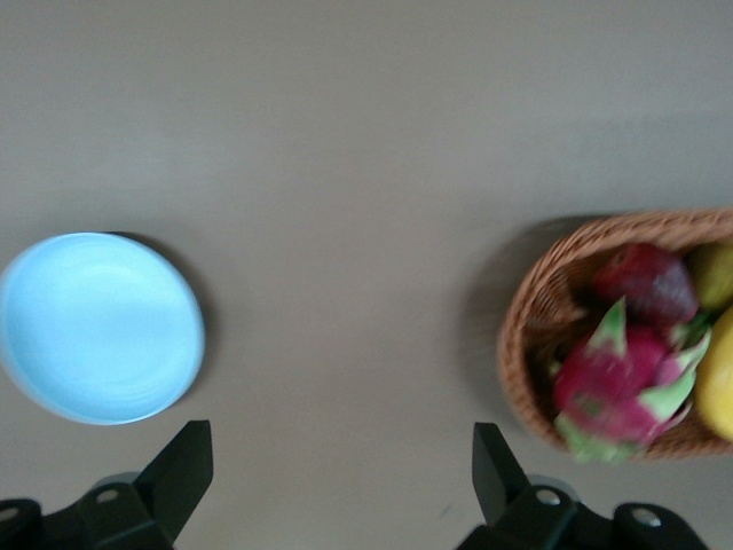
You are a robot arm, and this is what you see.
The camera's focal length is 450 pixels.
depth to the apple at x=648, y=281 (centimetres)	39.3
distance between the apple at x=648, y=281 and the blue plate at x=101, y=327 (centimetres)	53.0
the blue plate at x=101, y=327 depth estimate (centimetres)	45.2
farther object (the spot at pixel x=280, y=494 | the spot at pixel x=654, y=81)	spot at pixel x=280, y=494
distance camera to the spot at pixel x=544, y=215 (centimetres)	45.0
